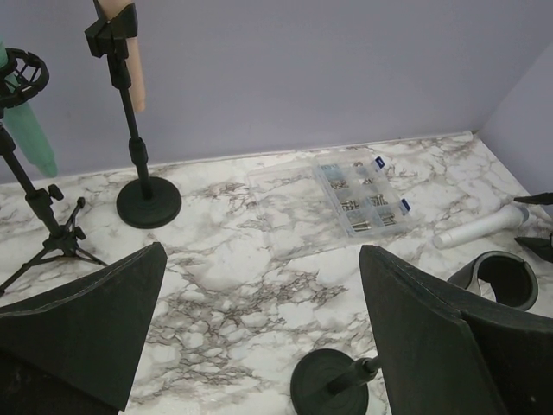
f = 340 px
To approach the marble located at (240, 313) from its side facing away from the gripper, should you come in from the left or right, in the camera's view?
left
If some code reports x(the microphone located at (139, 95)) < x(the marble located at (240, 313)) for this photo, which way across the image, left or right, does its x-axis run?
right
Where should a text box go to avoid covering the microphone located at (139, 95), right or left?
right
